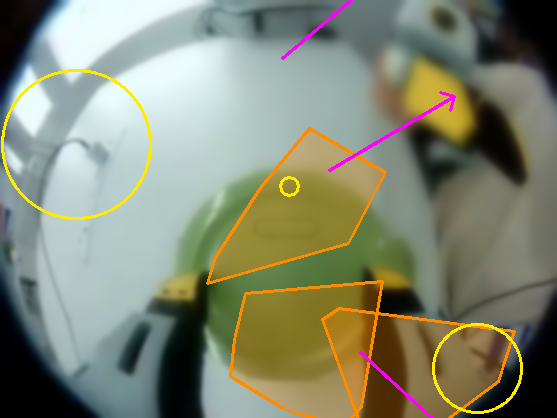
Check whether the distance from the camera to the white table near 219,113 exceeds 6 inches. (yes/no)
Yes.
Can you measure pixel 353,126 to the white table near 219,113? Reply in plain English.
Close to 9 inches.
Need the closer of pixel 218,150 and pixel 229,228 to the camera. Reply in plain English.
It's pixel 229,228.
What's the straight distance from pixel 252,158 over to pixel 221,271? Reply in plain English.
Estimated: 6 inches.
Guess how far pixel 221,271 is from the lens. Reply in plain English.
I'd estimate 5 inches.
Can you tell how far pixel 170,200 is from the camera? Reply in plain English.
I'd estimate 8 inches.
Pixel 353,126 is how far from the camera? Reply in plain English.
Pixel 353,126 sits about 10 inches away.
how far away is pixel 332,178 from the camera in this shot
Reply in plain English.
About 9 inches.
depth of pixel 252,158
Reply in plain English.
About 9 inches from the camera.
